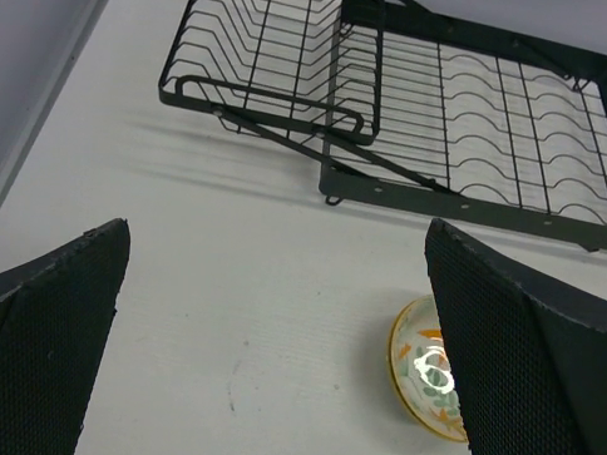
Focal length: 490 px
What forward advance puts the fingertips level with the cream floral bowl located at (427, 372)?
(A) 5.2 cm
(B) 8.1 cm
B
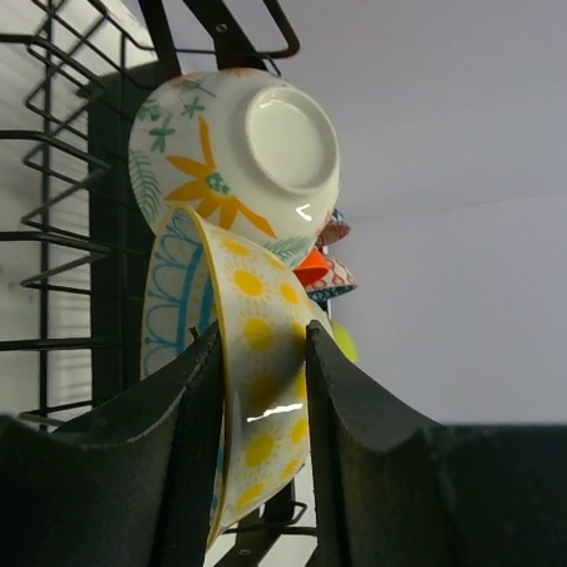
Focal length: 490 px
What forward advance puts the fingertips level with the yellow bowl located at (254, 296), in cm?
1.4 cm
